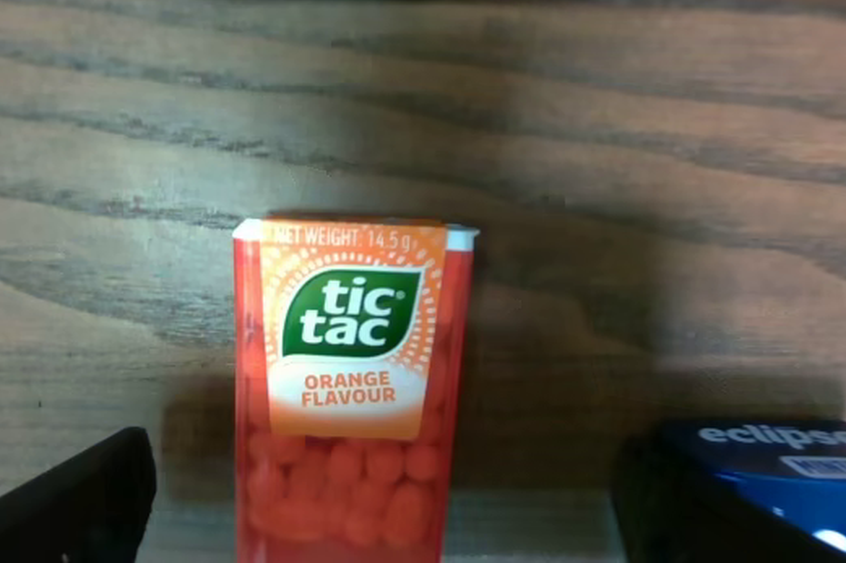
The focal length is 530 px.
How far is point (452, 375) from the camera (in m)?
0.09
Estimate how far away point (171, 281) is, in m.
0.10
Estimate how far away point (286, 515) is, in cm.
8.9
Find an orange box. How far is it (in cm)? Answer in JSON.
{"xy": [353, 286], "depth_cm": 8.2}
